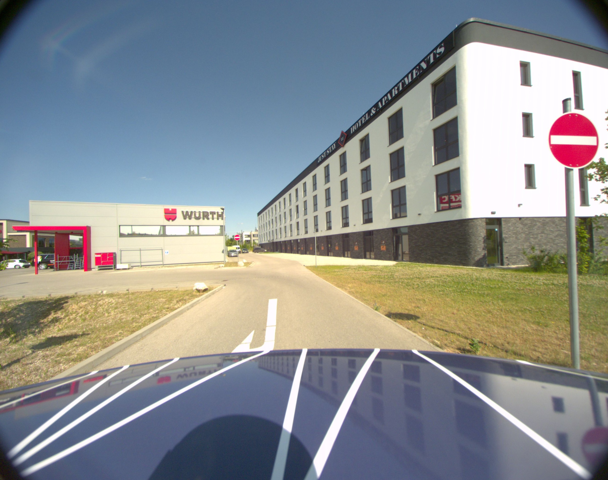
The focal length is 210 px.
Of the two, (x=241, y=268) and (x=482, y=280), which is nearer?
(x=482, y=280)

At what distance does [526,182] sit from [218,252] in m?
27.1

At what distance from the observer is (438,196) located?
47.4 ft

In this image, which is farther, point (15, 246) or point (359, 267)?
point (359, 267)

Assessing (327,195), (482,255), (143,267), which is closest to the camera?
(482,255)

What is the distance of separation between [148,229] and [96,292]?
13855 mm

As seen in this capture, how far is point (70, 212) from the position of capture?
20.4 metres

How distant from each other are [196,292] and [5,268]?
4731mm

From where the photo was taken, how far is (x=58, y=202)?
2007cm

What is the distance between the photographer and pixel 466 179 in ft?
41.5

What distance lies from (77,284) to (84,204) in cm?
1187

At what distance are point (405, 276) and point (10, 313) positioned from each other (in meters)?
16.0

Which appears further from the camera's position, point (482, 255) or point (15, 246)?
point (482, 255)

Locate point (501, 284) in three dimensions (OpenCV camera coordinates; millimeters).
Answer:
(6832, 1471, 7441)

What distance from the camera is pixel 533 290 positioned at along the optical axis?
644 cm

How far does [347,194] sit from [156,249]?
22.0m

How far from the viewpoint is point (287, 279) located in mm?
11838

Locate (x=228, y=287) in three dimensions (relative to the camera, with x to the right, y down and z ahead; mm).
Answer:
(-3705, 2174, 10256)

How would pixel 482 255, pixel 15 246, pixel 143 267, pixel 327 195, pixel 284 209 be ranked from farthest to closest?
pixel 284 209, pixel 327 195, pixel 143 267, pixel 482 255, pixel 15 246

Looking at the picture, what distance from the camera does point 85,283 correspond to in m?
13.8

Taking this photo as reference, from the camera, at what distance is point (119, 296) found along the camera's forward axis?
9569 mm

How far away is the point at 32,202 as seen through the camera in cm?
1941

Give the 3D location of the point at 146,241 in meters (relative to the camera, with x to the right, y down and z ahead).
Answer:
(-16.73, -0.08, 22.49)
